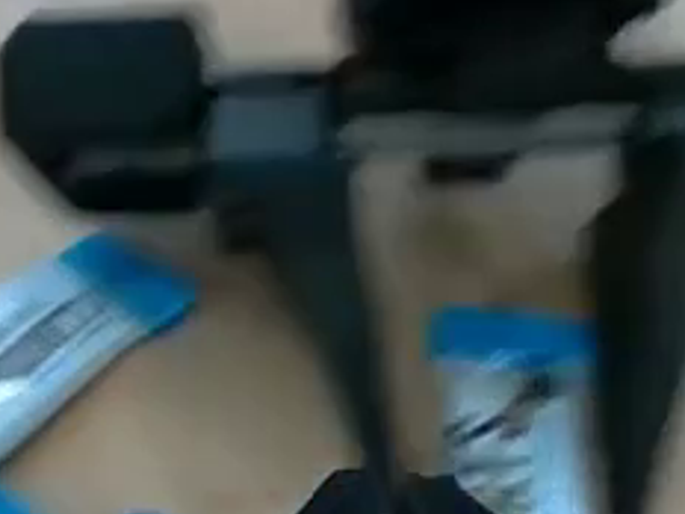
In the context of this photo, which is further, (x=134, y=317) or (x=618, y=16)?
(x=134, y=317)

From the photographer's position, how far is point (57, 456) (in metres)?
0.20

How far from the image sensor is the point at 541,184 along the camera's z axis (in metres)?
0.25

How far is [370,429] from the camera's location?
0.20m

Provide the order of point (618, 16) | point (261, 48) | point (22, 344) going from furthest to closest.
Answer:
point (261, 48) → point (22, 344) → point (618, 16)

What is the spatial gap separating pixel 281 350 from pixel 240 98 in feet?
0.19

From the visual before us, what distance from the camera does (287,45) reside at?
0.918 ft

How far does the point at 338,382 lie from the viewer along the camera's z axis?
7.70 inches

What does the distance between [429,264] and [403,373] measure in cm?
3.1

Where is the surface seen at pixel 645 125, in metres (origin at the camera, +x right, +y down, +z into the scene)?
(0.061, -0.026, 0.199)

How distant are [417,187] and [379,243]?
20mm

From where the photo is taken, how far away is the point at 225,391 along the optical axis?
21.3 cm

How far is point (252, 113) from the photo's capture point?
0.646 ft

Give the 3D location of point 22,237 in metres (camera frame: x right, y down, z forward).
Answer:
(-0.080, -0.005, 0.238)

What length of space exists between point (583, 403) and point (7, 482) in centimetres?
12.6

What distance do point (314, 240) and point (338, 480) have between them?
9.6 centimetres

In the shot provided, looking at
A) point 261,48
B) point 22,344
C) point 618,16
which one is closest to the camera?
point 618,16

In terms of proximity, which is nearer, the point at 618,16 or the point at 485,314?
the point at 618,16

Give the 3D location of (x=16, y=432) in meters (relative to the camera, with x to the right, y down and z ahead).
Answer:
(-0.071, 0.038, 0.202)

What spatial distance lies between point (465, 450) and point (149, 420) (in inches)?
2.73

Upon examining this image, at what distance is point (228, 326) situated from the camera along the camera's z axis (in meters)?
0.22

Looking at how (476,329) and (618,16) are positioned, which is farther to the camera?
(476,329)

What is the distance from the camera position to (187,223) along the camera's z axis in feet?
0.79
